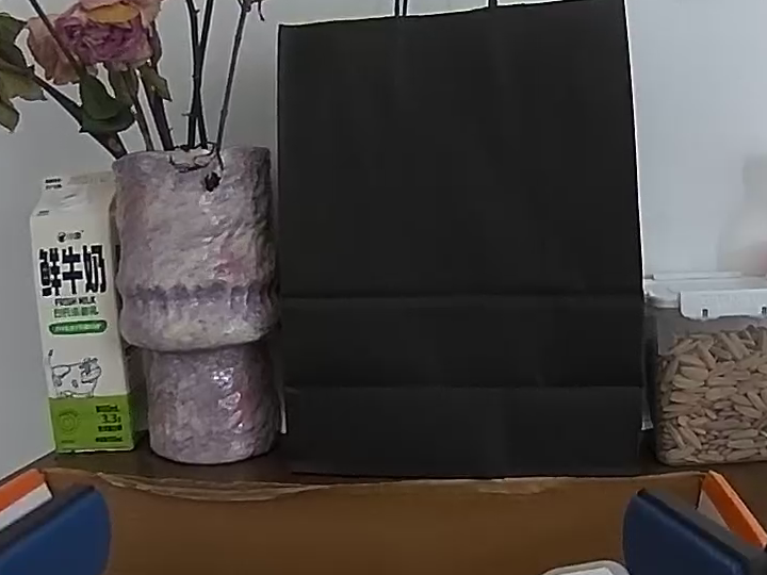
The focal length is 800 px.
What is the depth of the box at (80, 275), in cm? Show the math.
Actual span ≈ 23.1 cm
Endpoints: (69, 175), (100, 450)
Span in pixels = √((100 − 69)² + (450 − 175)²) = 277 px
Distance from the camera = focal length × actual span / span in pixels = 800 × 23.1 / 277 = 66.7 cm
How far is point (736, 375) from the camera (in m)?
0.500
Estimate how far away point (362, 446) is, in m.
0.558
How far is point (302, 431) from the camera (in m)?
0.567
